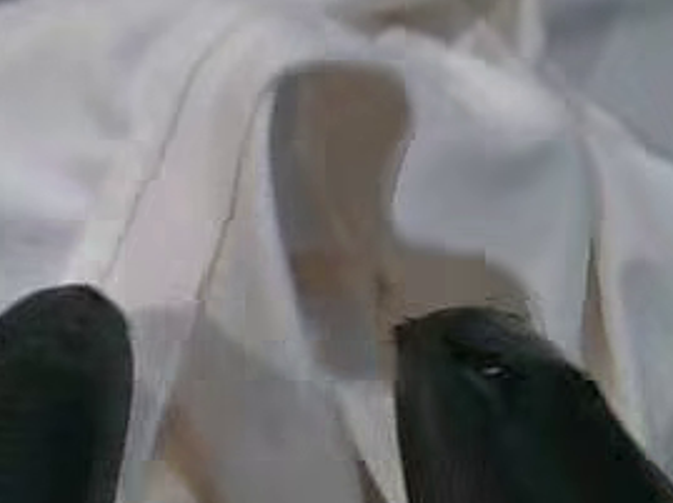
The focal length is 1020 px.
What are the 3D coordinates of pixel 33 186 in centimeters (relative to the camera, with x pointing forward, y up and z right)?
(13.9, 0.9, -4.3)

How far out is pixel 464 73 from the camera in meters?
0.176

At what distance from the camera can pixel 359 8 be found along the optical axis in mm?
197

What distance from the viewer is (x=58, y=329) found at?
8.5 centimetres

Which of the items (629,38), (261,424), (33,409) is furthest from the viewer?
(629,38)

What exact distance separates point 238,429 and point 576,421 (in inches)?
2.03

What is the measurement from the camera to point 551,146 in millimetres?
165

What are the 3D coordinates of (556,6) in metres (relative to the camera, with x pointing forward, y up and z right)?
(0.240, 0.055, 0.049)

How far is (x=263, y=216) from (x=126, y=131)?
29 millimetres

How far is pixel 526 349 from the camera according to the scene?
8.8cm

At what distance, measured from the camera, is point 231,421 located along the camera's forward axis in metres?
0.120

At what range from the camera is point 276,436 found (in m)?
0.120

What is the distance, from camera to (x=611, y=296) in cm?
17.3

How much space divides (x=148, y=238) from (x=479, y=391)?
0.196ft

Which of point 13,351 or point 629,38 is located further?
point 629,38

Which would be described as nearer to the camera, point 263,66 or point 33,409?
point 33,409

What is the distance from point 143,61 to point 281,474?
68mm

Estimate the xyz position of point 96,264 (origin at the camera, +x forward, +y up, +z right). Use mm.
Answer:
(129, -2, -31)

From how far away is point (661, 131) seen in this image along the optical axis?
0.708 ft

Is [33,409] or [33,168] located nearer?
[33,409]

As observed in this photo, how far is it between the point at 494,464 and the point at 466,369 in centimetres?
1.2

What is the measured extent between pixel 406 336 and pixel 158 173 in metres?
0.051

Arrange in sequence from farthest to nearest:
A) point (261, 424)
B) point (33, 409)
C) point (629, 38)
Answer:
point (629, 38) → point (261, 424) → point (33, 409)
